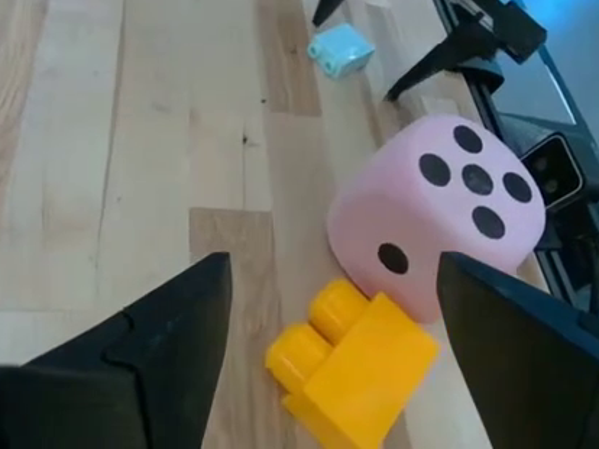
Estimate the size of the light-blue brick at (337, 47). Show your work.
Real size ≈ 3.9 cm
Endpoints: (322, 30), (358, 70)
Size in pixels = √((358 − 322)² + (70 − 30)²) = 54 px
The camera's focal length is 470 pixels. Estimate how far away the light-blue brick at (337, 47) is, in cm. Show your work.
Depth = focal length × real size / size in pixels = 470 × 3.9 / 54 = 33.9 cm
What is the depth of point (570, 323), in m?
0.07
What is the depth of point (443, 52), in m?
0.32
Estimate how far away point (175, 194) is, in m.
0.25
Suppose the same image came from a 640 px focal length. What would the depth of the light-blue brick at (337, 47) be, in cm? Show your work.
Depth = focal length × real size / size in pixels = 640 × 3.9 / 54 = 46.2 cm
